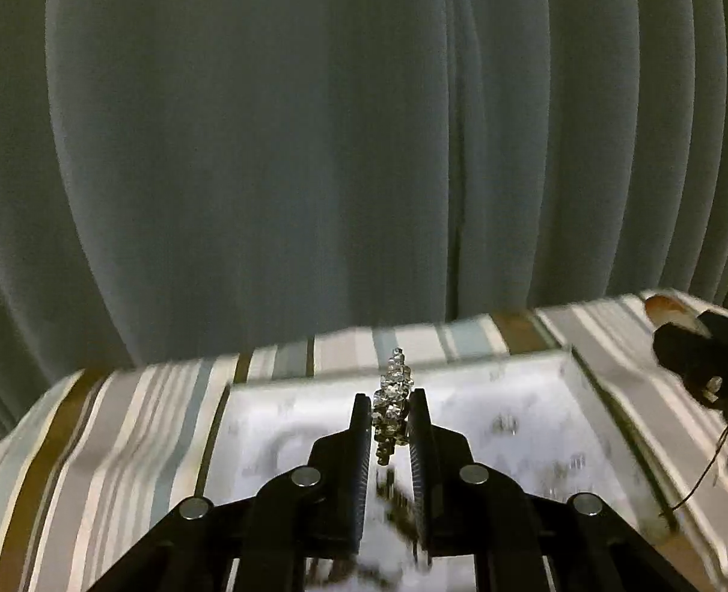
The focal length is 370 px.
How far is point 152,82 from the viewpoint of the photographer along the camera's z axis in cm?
41.5

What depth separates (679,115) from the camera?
0.530 metres

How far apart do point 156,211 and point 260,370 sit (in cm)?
33.2

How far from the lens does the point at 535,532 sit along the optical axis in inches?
2.12

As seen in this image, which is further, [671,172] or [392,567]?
[671,172]

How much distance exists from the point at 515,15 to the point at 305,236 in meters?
0.506

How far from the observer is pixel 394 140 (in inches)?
20.23

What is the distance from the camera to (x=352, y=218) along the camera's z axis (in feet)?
1.873

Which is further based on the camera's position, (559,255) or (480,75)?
(559,255)

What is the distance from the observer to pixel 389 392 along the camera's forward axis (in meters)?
0.128

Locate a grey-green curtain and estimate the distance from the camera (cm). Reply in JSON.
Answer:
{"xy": [386, 121], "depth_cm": 49.8}

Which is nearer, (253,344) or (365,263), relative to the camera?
(365,263)

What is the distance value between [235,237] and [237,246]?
1.5 cm

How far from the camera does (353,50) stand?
1.441 feet

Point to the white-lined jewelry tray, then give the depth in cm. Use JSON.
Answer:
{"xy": [537, 392], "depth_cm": 31.0}

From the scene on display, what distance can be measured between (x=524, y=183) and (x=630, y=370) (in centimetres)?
38.2

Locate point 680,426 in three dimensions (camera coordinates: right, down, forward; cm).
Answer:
(29.9, 12.3, 23.8)

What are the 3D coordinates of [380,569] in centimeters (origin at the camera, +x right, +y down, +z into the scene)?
(0.7, 17.8, 19.4)

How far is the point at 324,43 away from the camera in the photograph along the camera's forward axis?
0.429m
